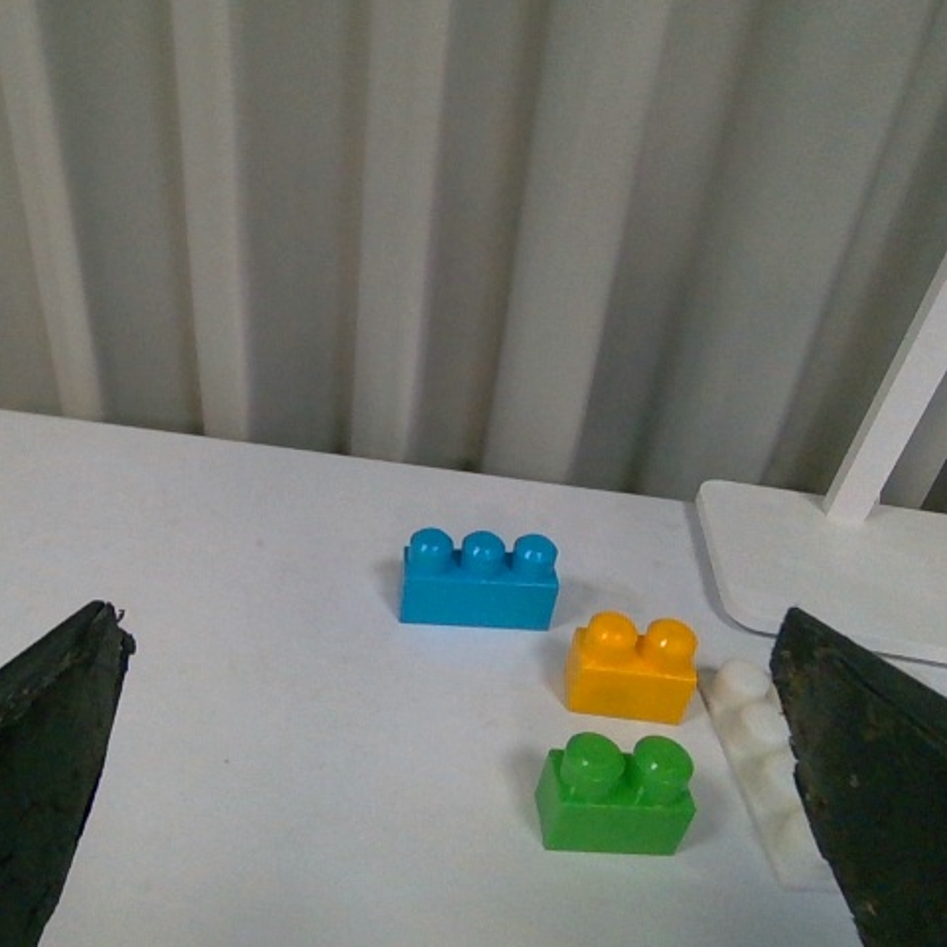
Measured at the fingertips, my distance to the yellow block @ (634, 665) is 0.37 m.
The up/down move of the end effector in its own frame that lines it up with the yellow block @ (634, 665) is 0.24 m down.
